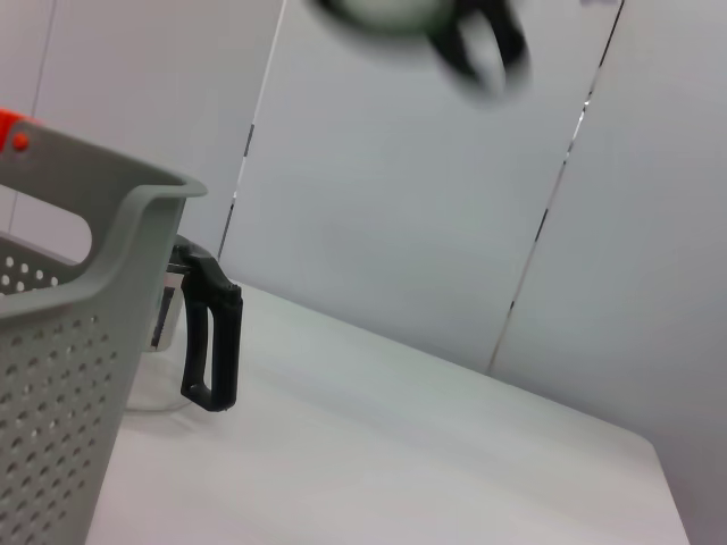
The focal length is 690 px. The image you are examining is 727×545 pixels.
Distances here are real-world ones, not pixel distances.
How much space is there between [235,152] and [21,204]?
0.334 m

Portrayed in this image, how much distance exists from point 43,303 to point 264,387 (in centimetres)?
38.9

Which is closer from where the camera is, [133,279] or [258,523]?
[133,279]

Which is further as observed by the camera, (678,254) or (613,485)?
(678,254)

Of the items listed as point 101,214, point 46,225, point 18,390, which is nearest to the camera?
point 18,390

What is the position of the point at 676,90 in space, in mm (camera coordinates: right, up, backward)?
(346, 202, -754)

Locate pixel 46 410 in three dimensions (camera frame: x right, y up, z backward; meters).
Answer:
(-0.112, -0.048, -0.253)

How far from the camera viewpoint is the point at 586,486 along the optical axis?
0.599m

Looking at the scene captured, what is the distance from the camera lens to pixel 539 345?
2.706ft

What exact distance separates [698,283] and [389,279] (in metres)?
0.348

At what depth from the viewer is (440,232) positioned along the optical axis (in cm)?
83.7

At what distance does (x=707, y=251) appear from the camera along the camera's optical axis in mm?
765

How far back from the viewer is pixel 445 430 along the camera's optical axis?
0.624m

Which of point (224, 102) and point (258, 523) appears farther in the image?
point (224, 102)

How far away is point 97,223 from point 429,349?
22.60 inches

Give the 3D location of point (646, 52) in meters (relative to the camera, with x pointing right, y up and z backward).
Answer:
(0.315, 0.244, -0.757)

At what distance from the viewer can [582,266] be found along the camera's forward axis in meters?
0.801

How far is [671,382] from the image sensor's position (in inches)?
31.18

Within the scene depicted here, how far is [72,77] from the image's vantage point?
572 millimetres

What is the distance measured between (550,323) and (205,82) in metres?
0.477

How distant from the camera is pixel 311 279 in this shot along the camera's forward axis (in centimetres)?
88.7

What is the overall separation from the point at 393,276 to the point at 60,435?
0.616 metres

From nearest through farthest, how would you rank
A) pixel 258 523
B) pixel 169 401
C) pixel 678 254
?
1. pixel 258 523
2. pixel 169 401
3. pixel 678 254
